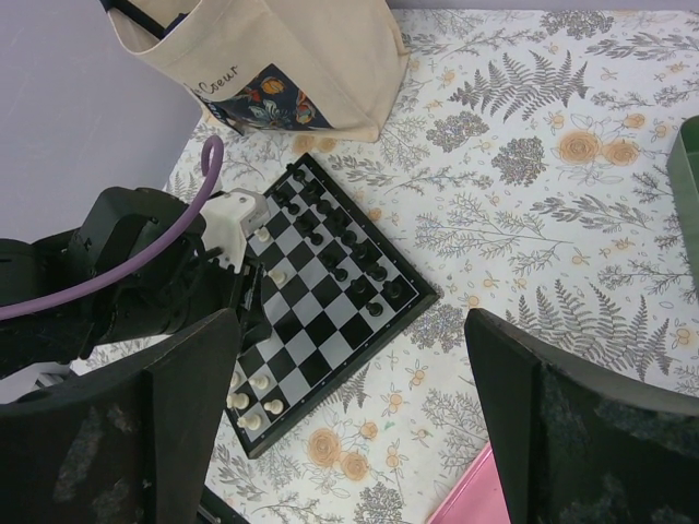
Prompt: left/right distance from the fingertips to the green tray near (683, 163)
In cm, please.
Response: right 28.6

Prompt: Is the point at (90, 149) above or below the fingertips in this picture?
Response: above

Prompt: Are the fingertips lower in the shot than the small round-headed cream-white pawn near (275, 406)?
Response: no

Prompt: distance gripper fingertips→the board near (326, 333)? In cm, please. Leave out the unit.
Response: 34.7

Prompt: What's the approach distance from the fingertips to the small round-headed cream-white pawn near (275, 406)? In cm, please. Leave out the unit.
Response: 11.0

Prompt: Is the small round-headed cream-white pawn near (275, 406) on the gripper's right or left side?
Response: left

